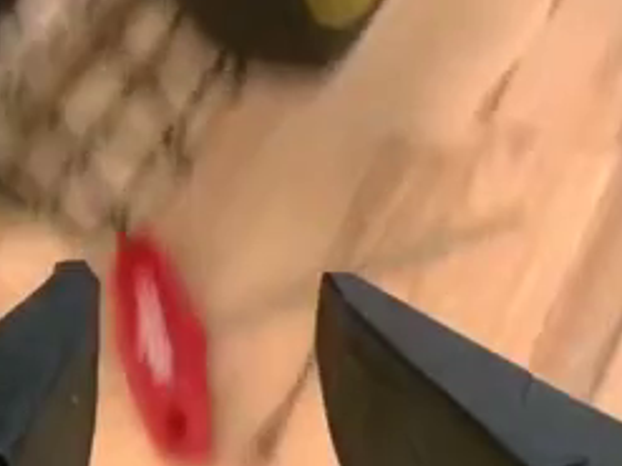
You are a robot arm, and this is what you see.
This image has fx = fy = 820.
> camera to the spot at (416, 16) distance pls
A: 659 millimeters
B: 307 millimeters
B
> 200 millimeters — is the spot at (605, 437) closer than that to the camera?
A: Yes
B: No
A
> how far away is the spot at (56, 384) from the camera in this shot
A: 72 millimeters
B: 37 millimeters
C: 138 millimeters
D: 266 millimeters
A
> Let me check the distance from the spot at (416, 16) to the spot at (401, 84).
A: 32 millimeters
B: 20 millimeters
A
> Along the viewing direction, how far away is the spot at (532, 175)?
A: 265 millimeters
B: 573 millimeters
A
> Estimate the camera's range to the spot at (46, 44).
A: 337 millimeters
B: 203 millimeters
C: 122 millimeters
D: 74 millimeters
A
> Does the spot at (401, 84) lie beyond 700 millimeters of the camera?
A: Yes
B: No
B
> Tell me the distance from the camera to the spot at (147, 104).
A: 539 millimeters
B: 313 millimeters
C: 929 millimeters
D: 1600 millimeters
B
